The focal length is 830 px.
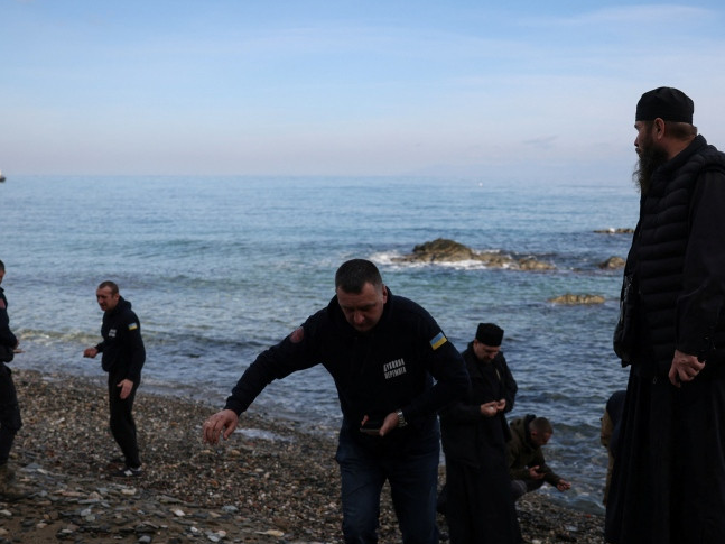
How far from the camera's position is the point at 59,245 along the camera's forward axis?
62.5 metres

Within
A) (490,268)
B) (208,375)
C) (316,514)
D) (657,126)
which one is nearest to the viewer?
(657,126)

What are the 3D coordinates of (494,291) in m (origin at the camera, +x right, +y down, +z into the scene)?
(5.76, 0.83, 35.79)

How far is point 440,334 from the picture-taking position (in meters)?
5.69

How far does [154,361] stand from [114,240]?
44.8 meters

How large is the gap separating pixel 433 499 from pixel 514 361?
16701 mm

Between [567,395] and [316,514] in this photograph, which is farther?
[567,395]

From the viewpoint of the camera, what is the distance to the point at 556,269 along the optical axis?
1670 inches

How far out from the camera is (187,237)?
227ft

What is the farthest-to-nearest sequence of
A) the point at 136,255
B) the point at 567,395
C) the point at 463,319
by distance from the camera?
the point at 136,255, the point at 463,319, the point at 567,395

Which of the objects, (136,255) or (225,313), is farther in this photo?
(136,255)

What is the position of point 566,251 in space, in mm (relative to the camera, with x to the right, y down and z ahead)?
(12943, -1289, 51936)

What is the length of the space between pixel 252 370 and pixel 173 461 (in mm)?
7533

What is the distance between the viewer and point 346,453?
5.81 meters

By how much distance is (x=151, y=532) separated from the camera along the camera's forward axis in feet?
26.9

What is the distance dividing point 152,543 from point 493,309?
81.4 ft

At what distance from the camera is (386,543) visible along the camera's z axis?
30.7 ft

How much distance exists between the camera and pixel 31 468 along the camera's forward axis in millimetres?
11114

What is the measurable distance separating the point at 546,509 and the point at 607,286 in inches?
1069

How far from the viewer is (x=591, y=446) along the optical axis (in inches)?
581

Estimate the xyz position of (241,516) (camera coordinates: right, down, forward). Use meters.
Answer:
(-1.41, 2.88, 9.80)

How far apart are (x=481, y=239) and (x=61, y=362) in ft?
148

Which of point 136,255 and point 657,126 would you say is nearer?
point 657,126
